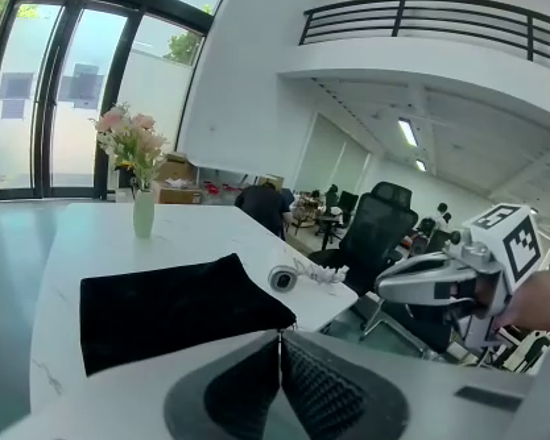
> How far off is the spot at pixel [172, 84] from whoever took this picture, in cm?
226.6cm
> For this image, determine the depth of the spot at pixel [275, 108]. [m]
3.138m
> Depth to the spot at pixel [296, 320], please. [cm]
36.6cm
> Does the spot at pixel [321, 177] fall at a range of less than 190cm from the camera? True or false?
false
